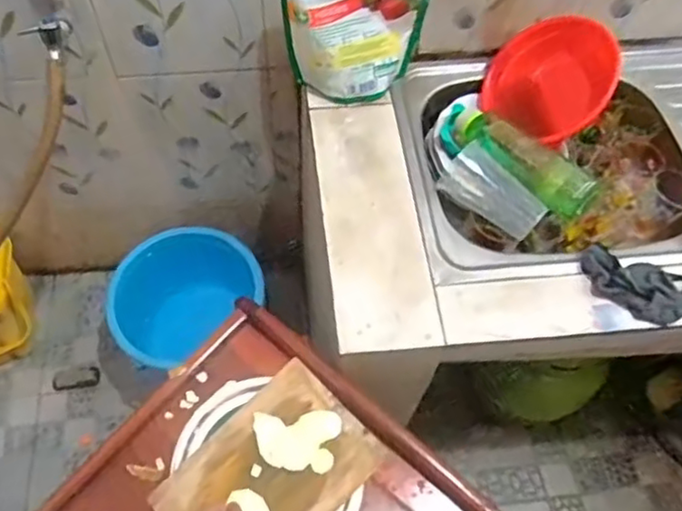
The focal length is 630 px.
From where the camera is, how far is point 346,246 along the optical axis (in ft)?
2.800

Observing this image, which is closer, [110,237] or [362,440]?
[362,440]

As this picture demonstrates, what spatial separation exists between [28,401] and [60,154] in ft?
2.005

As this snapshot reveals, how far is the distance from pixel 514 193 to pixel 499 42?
0.304 metres

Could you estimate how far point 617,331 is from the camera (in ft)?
2.723

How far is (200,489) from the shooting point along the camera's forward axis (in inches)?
23.20

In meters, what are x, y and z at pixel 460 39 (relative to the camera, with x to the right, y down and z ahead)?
(0.195, -0.354, 1.032)

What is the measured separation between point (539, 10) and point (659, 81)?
23.6 centimetres

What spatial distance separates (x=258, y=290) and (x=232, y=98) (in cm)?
41.9

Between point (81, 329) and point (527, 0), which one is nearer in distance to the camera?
point (527, 0)

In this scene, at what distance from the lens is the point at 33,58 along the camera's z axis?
94.7 centimetres

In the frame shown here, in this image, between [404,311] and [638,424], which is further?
[638,424]

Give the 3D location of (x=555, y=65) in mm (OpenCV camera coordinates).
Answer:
(337, -299, 1004)

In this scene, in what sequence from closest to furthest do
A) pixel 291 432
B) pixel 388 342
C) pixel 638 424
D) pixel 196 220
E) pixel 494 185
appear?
pixel 291 432
pixel 388 342
pixel 494 185
pixel 196 220
pixel 638 424

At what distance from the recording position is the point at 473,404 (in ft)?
5.167

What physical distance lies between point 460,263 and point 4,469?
1.134 meters

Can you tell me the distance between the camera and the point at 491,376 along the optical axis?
5.140 feet

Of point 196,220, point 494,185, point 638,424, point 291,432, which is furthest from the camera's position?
point 638,424

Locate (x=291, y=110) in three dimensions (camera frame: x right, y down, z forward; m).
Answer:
(-0.091, -0.267, 1.143)

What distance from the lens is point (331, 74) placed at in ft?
3.000

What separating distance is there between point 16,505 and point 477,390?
105.7 centimetres

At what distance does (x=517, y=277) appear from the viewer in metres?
0.857

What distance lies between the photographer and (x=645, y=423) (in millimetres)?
1497
